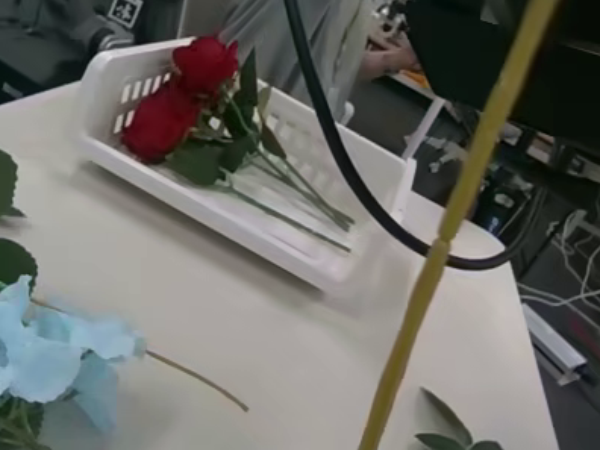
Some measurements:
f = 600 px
Which half of the frame is the better place to drop a tool that must not touch the bloom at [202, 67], right or left?
right
If I poke the bloom on its left side, will it slide toward the centre of the photo?
yes
